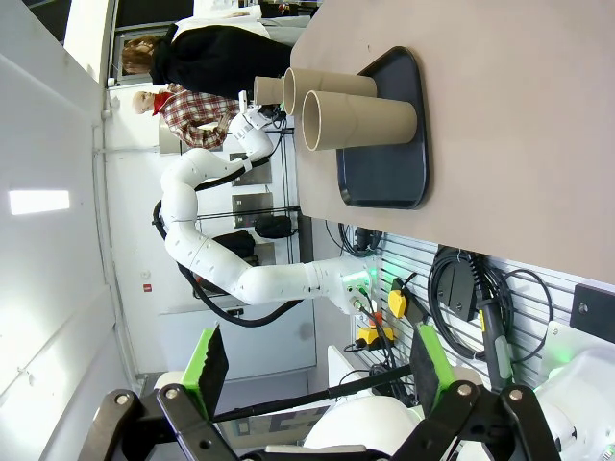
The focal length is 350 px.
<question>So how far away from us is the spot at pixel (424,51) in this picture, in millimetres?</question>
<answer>Roughly 438 mm from the viewpoint.</answer>
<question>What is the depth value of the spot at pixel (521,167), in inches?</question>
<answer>The camera is 12.5 in from the spot at pixel (521,167).</answer>
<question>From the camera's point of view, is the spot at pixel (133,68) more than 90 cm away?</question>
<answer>Yes</answer>
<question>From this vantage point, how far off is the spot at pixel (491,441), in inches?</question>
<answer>About 3.4 in from the camera.</answer>
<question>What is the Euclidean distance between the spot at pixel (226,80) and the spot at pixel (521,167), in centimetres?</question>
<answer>Around 178.4 cm, point to point.</answer>
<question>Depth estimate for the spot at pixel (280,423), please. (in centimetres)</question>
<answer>105.9 cm from the camera.</answer>
